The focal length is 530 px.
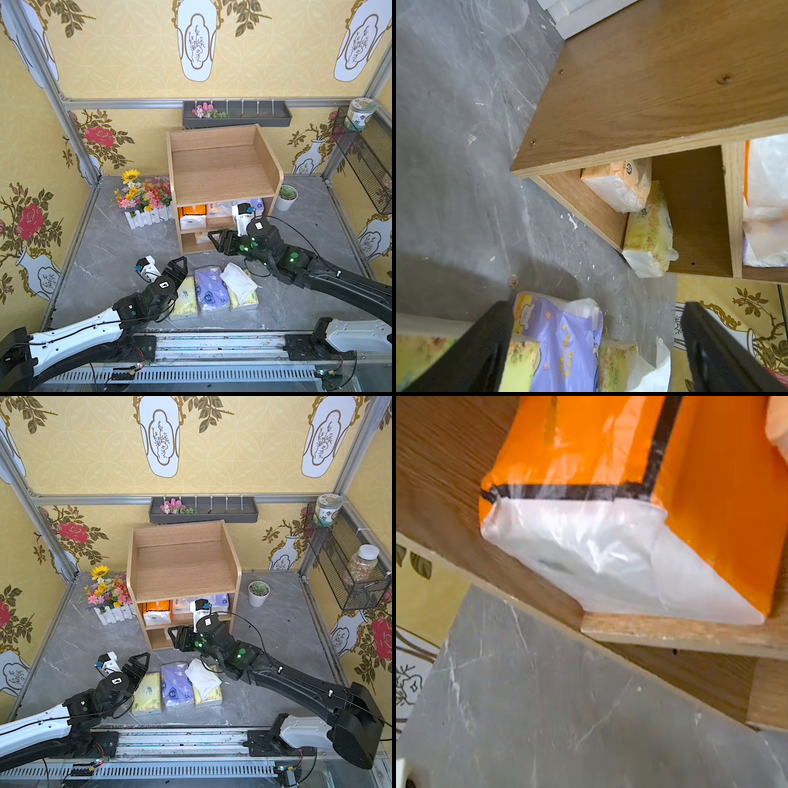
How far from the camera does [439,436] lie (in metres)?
0.189

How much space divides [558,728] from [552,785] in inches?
1.69

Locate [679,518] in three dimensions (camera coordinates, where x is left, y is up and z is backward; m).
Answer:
(-0.023, 0.018, -0.132)

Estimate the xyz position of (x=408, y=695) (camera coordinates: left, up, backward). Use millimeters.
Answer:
(229, -122, -693)

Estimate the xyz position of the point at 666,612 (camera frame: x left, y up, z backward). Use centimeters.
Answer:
(-2.7, -0.6, -18.2)

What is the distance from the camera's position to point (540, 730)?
47.6 centimetres

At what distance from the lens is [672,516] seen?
0.426 ft

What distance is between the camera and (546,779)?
0.446 metres

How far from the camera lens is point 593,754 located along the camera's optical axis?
425mm

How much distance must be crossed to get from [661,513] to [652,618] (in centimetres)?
8.0

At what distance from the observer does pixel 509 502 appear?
164mm

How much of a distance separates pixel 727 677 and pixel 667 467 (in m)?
0.212

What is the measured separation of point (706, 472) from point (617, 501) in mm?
25

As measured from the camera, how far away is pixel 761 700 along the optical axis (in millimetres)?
324

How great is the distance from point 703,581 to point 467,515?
3.70 inches

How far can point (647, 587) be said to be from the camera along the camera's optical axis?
0.155 meters

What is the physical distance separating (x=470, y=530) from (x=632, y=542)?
0.083 m

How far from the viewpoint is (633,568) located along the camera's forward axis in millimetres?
146
